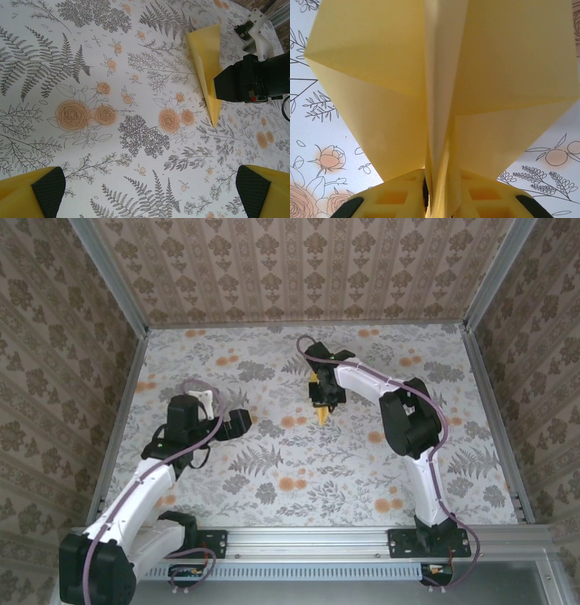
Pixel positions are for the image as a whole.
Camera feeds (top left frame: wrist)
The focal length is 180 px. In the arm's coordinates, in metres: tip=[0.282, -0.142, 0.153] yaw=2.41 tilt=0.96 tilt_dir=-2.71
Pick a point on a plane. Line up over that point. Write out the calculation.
Plane: pixel (206, 63)
Going straight down, the gripper lands at: (90, 180)
Offset right in the image ≈ 0.196 m
Offset up in the image ≈ 0.213 m
Image right, in the arm's axes = (cos(yaw), sin(yaw)) = (cos(2.41), sin(2.41)) = (-0.744, 0.668)
Image up, in the arm's axes = (-sin(yaw), cos(yaw)) = (-0.668, -0.744)
Move = offset right × image right + offset up × image up = 0.196 × (-0.744, 0.668) + 0.213 × (-0.668, -0.744) = (-0.288, -0.028) m
Goal = tip + move = (0.282, -0.142) + (-0.288, -0.028) = (-0.006, -0.170) m
Length of the move = √((-0.288)² + (-0.028)²) = 0.289 m
Lined up already (within 0.02 m)? 0.289 ≥ 0.02, so no
